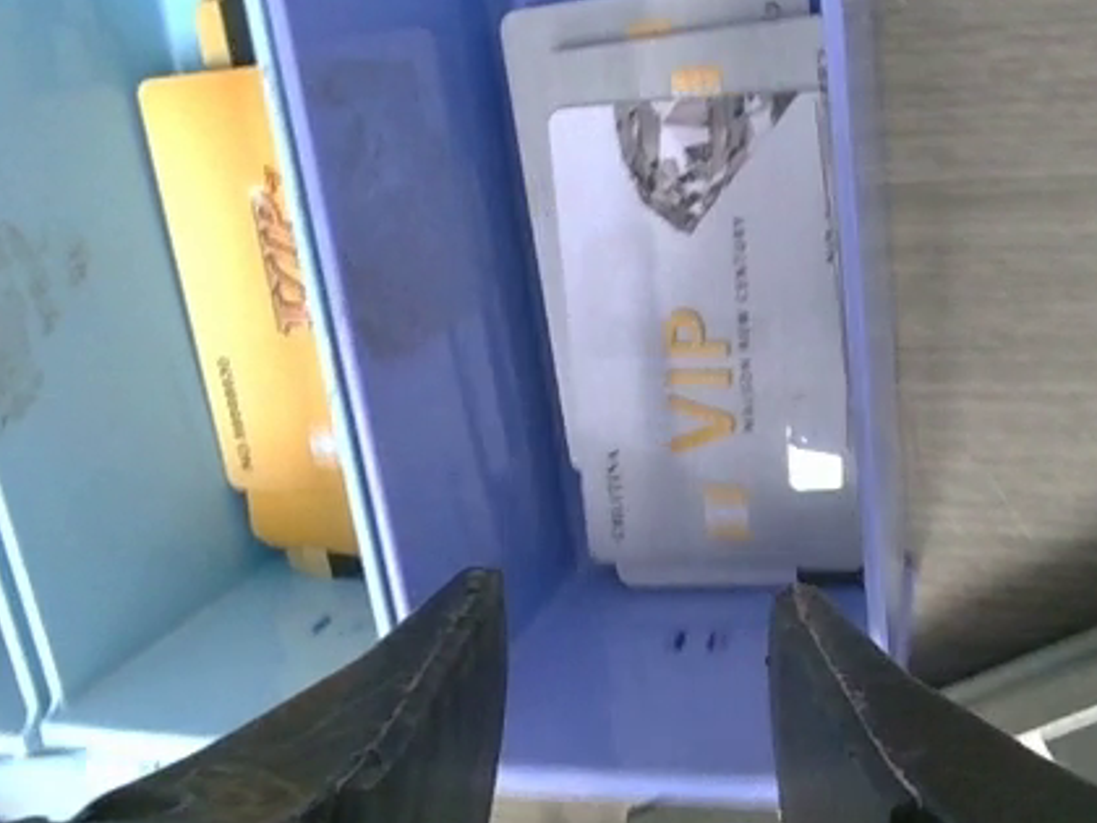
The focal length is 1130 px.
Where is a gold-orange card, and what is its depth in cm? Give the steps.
Pixel: (244, 312)
Endpoints: (195, 75), (305, 545)
Apparent span = sqrt((305 - 195)**2 + (545 - 75)**2) = 483 px
Physical span ~ 9.7 cm
Depth = focal length * physical span / apparent span = 1130 * 9.7 / 483 = 22.7 cm
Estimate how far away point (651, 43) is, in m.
0.189
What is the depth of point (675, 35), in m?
0.188
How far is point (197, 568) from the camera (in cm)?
23.3
